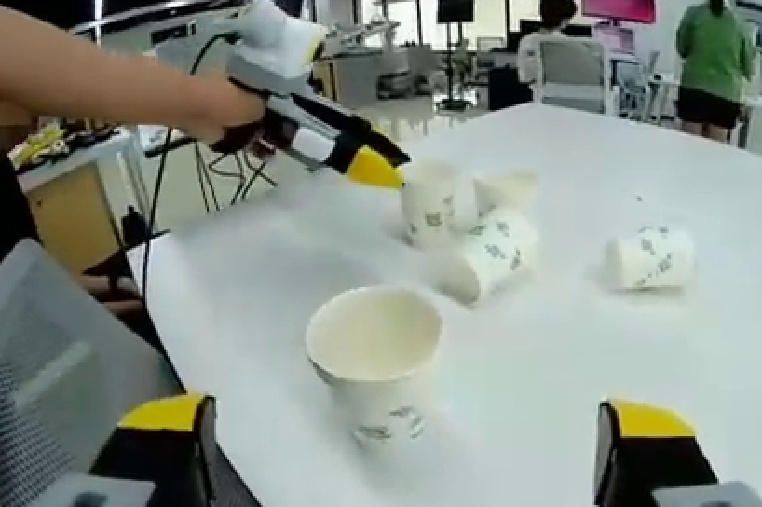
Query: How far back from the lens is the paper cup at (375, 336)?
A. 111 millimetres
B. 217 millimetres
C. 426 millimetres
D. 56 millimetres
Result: B
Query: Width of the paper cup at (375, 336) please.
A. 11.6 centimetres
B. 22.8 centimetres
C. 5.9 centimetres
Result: C
